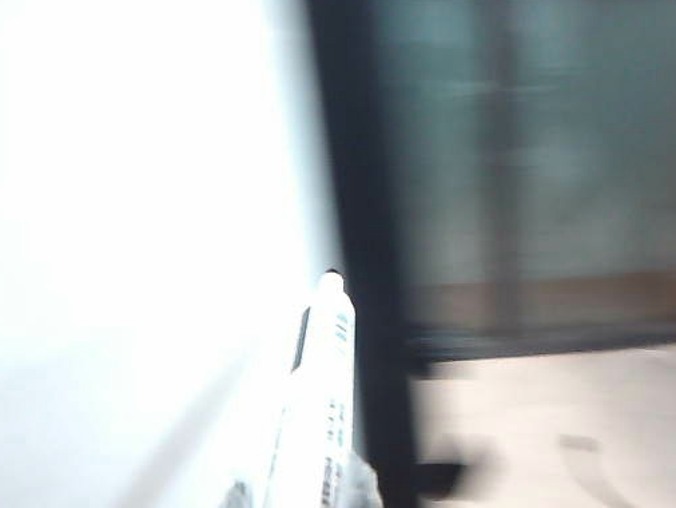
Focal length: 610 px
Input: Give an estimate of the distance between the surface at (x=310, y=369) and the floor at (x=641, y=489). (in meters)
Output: 1.562 meters
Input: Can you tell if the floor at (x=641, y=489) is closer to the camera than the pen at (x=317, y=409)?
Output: no
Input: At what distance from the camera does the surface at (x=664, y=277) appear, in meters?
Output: 2.003 meters
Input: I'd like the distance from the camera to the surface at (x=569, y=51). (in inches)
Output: 68.8 inches
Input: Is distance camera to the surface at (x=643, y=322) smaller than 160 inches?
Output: yes
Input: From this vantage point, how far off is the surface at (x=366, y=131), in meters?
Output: 0.190 meters
